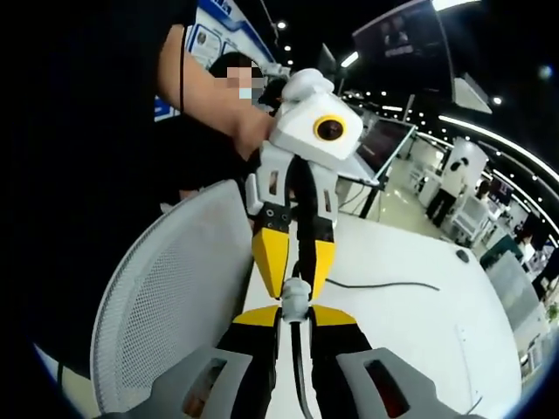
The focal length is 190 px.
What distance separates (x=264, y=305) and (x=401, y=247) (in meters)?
0.51

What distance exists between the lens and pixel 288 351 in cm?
24.0

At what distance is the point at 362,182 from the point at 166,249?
0.56 metres

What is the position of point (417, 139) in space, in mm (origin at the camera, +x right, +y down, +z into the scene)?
(3944, -2366, 4229)

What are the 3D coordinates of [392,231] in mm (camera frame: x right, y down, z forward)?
(397, 56, 622)

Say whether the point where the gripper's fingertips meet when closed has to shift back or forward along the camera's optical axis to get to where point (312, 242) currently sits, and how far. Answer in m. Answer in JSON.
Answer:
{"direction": "forward", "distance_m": 0.031}

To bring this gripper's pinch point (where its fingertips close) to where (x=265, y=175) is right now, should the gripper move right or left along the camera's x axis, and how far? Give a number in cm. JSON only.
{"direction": "left", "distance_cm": 2.3}

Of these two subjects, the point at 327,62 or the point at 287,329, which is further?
the point at 327,62

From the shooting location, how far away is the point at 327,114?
0.430ft

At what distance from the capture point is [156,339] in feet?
0.47

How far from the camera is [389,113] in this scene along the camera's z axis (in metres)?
4.15

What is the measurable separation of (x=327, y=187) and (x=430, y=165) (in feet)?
18.34

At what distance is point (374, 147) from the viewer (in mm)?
643

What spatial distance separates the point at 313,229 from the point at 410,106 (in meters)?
0.70

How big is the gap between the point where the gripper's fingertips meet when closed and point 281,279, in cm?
1.9

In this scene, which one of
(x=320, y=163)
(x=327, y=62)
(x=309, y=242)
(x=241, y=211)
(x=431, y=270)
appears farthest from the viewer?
(x=327, y=62)

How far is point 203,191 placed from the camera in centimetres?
28.6

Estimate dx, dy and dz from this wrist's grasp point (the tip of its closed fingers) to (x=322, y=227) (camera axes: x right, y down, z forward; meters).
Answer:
(0.027, -0.053, 0.037)

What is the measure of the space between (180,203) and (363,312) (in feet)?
1.30

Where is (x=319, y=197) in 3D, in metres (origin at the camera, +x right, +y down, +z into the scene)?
(0.030, -0.018, 0.173)

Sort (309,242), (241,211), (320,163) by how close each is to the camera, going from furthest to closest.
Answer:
(241,211), (320,163), (309,242)

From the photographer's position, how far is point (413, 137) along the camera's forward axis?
14.079ft

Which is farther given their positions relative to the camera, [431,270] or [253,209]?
[431,270]

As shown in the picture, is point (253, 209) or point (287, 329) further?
point (287, 329)

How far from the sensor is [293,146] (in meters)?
0.16

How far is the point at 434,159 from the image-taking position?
3825 mm

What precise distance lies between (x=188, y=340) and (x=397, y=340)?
0.39 meters
